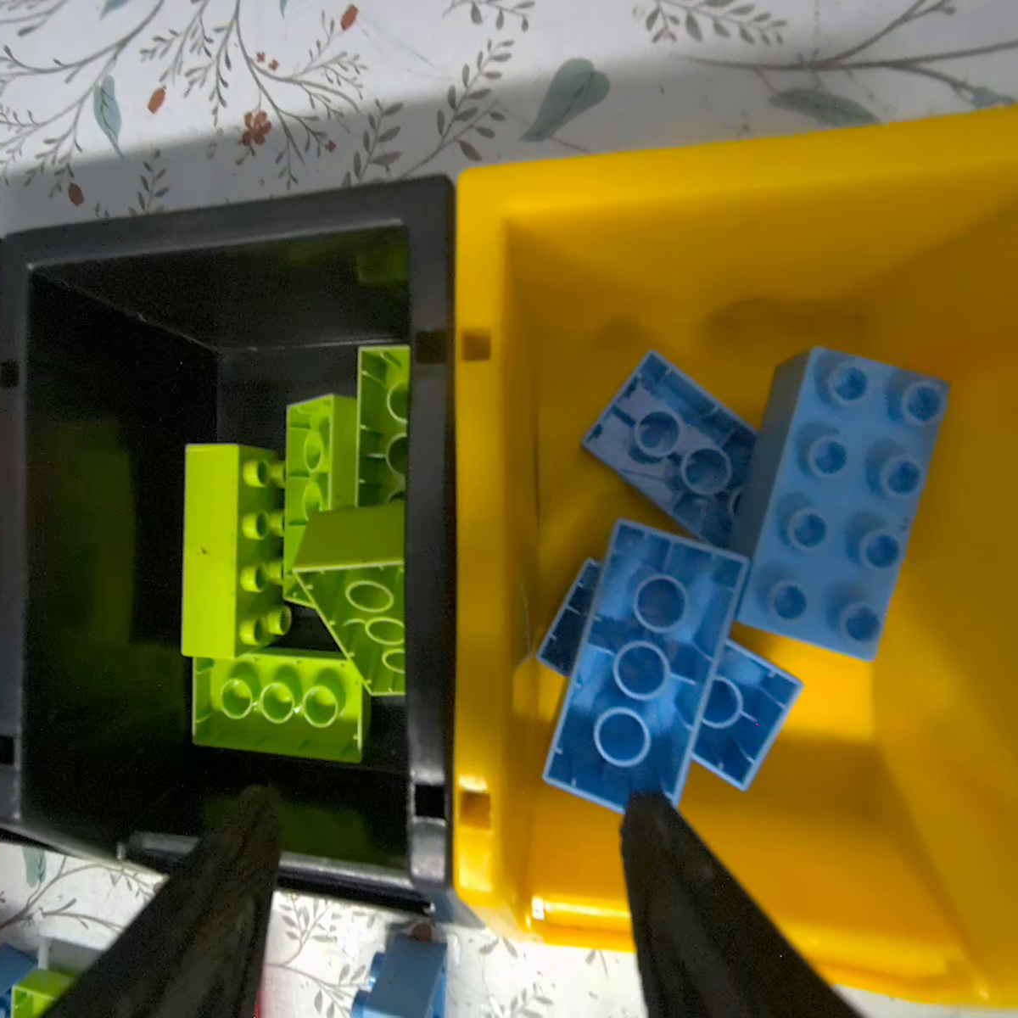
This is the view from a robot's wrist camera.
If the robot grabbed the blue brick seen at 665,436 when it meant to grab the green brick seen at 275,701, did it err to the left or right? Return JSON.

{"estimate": "right"}

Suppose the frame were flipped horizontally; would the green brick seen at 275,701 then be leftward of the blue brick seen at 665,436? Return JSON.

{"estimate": "no"}

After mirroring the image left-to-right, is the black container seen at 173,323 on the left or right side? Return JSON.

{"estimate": "right"}

